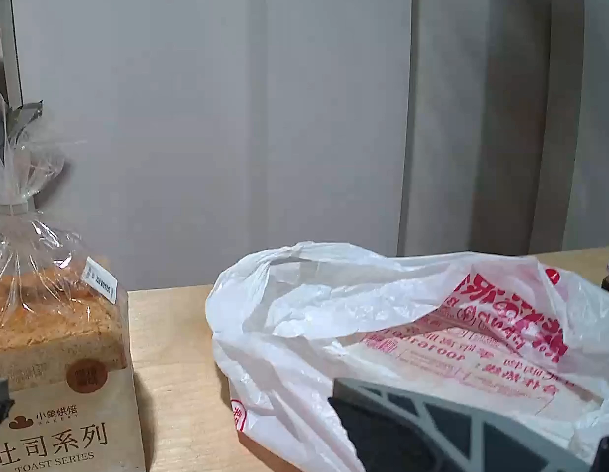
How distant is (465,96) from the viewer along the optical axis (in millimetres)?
2002

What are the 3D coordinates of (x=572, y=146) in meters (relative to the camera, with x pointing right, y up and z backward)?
(1.076, 0.355, -2.017)

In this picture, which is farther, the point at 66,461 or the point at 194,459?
the point at 194,459

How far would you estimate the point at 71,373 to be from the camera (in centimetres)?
27.3

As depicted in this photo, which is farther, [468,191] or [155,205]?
[468,191]

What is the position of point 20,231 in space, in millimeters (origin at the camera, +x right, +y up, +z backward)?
(-187, 5, -288)

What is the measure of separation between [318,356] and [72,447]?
18.3cm

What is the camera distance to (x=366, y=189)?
1.74 meters

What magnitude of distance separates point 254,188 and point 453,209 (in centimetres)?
87.6

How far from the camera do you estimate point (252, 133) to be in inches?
67.66

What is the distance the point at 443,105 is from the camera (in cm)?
197.9

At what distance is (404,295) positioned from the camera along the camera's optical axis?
546 mm

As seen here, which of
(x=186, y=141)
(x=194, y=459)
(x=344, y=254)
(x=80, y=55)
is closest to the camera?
(x=194, y=459)

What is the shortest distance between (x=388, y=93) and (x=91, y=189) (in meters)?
1.07

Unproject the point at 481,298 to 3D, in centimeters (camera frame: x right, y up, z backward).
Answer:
(18.8, -6.5, -53.6)

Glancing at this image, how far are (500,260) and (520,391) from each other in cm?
13.9

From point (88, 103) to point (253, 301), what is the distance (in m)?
1.36

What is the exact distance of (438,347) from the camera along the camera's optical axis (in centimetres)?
51.7

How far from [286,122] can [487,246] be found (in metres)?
1.15

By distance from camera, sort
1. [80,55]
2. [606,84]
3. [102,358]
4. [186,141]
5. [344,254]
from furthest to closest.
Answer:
[606,84]
[186,141]
[80,55]
[344,254]
[102,358]

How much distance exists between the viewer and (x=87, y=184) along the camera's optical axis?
5.193ft

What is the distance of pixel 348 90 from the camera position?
5.325 feet
